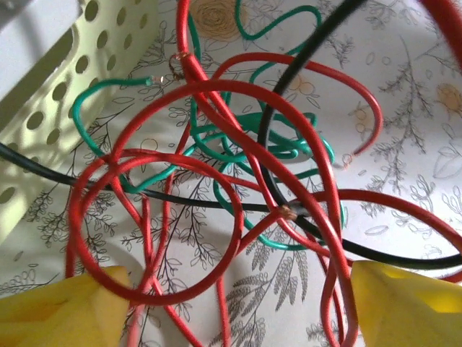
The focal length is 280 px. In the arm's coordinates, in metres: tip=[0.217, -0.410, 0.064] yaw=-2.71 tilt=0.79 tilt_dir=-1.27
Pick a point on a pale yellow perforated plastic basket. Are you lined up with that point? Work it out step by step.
Pale yellow perforated plastic basket: pixel (112, 32)
Where the gripper would land if lowered vertically: (226, 275)
Gap right in the image ≈ -0.056 m
Gap up in the image ≈ 0.107 m
Image right, in the arm's axes = (cos(yaw), sin(yaw)) = (cos(-2.71), sin(-2.71)) = (-0.908, -0.418)
Image up, in the arm's axes = (-sin(yaw), cos(yaw)) = (0.418, -0.908)
Move = gap right × image right + gap up × image up = -0.056 × (-0.908, -0.418) + 0.107 × (0.418, -0.908) = (0.096, -0.074) m
Target = tip + move = (0.217, -0.410) + (0.096, -0.074) = (0.313, -0.484) m
Length of the move = √(0.096² + (-0.074)²) = 0.121 m
Lined up (within 0.02 m)? 0.121 ≥ 0.02, so no
